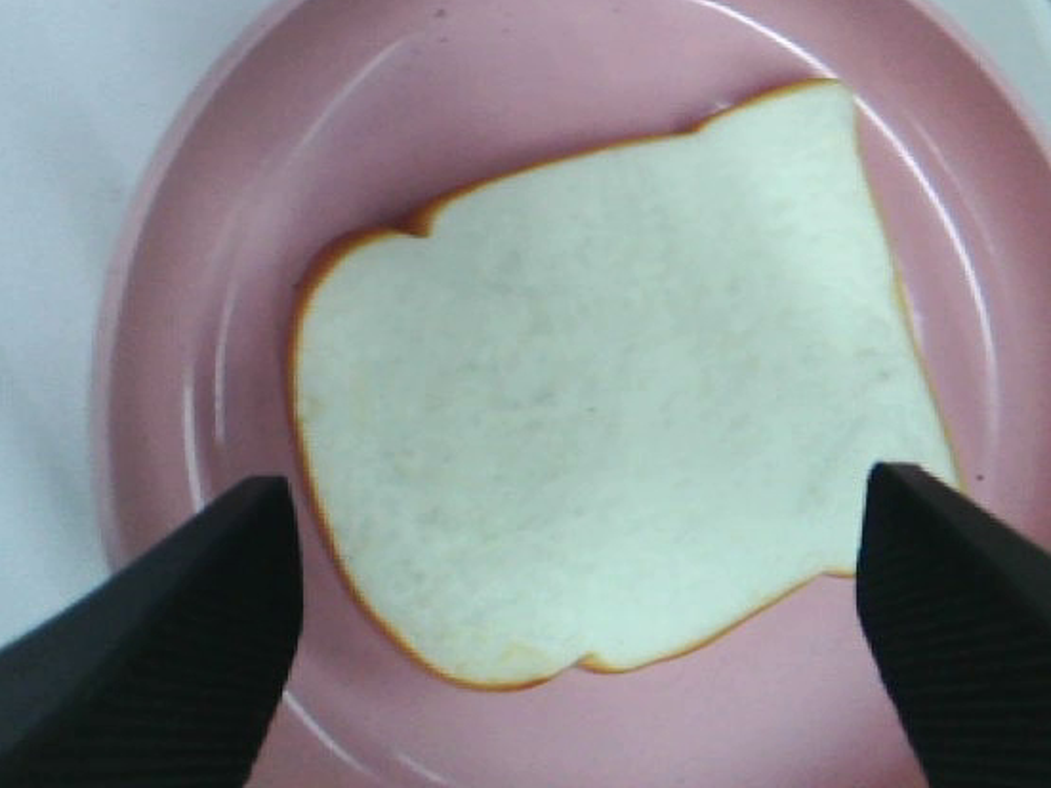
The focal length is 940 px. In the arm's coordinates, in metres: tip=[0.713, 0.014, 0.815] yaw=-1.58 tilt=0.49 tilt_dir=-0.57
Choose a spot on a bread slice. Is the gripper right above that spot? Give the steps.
Bread slice: at (597, 407)
Going straight down, the gripper lands at: (480, 468)
Gap right in the image: about 0.022 m
Gap up in the image: about 0.012 m
Image right, in the arm's axes = (cos(yaw), sin(yaw)) = (cos(-1.58), sin(-1.58)) = (-0.009, -1.000)
Image up, in the arm's axes = (-sin(yaw), cos(yaw)) = (1.000, -0.009)
Move = gap right * image right + gap up * image up = 0.022 * (-0.009, -1.000) + 0.012 * (1.000, -0.009) = (0.012, -0.022) m
New position = tip + move = (0.713, 0.014) + (0.012, -0.022) = (0.725, -0.008) m
Distance to move = sqrt(0.012^2 + (-0.022)^2) = 0.025 m
Lined up (within 0.02 m)? 0.025 >= 0.02, so no
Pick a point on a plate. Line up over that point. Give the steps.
Plate: at (515, 29)
Going straight down, the gripper lands at: (480, 468)
Gap right in the image: about 0.009 m
Gap up in the image: about 0.091 m
Image right, in the arm's axes = (cos(yaw), sin(yaw)) = (cos(-1.58), sin(-1.58)) = (-0.009, -1.000)
Image up, in the arm's axes = (-sin(yaw), cos(yaw)) = (1.000, -0.009)
Move = gap right * image right + gap up * image up = 0.009 * (-0.009, -1.000) + 0.091 * (1.000, -0.009) = (0.091, -0.010) m
New position = tip + move = (0.713, 0.014) + (0.091, -0.010) = (0.804, 0.004) m
Distance to move = sqrt(0.091^2 + (-0.010)^2) = 0.092 m
Lined up already (within 0.02 m)? 0.092 >= 0.02, so no
